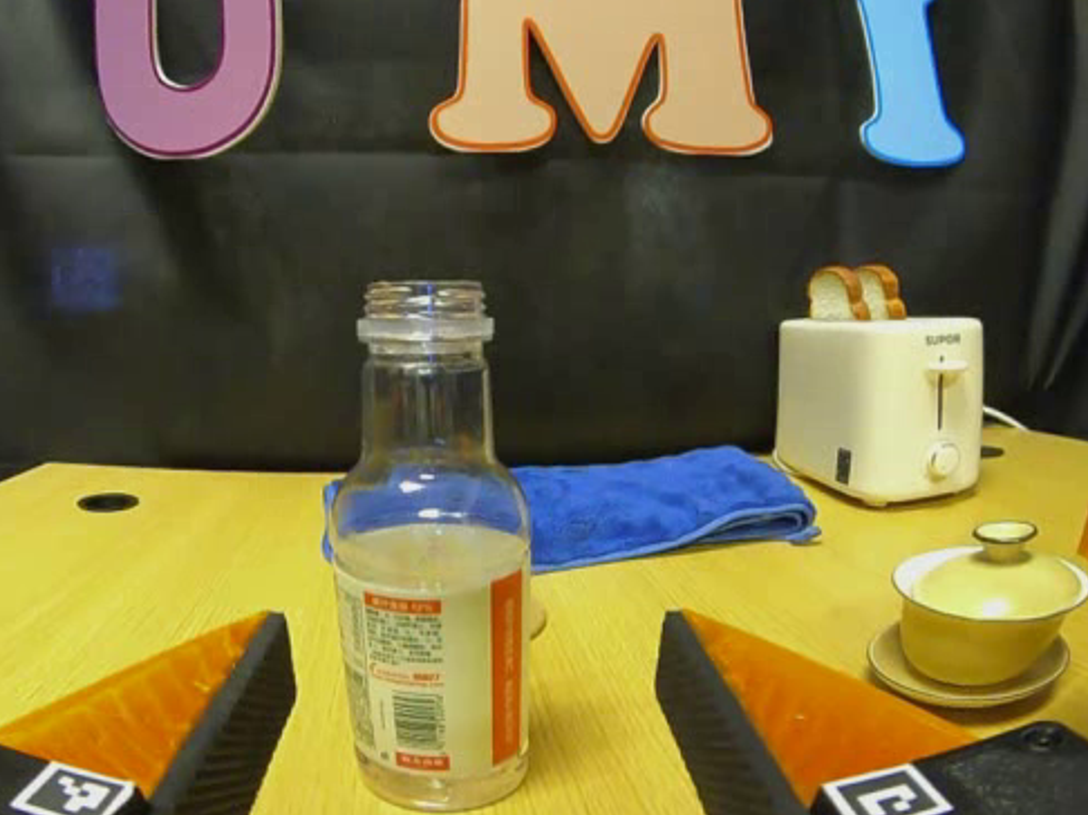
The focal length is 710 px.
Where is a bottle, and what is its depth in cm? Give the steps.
Position in the image: (426, 529)
Edges: (327, 547), (527, 542)
Size in the image = sqrt((527 - 327)^2 + (547 - 542)^2) = 200 px
Real size: about 5.9 cm
Depth = focal length * real size / size in the image = 710 * 5.9 / 200 = 20.9 cm
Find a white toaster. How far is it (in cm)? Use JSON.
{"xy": [885, 377], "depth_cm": 54.5}
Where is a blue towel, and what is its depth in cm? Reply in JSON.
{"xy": [616, 511], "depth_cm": 51.5}
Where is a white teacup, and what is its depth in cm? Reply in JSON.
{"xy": [992, 596], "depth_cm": 21.6}
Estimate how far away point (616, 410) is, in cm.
69.7
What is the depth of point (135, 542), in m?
0.473
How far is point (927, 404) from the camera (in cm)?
53.4
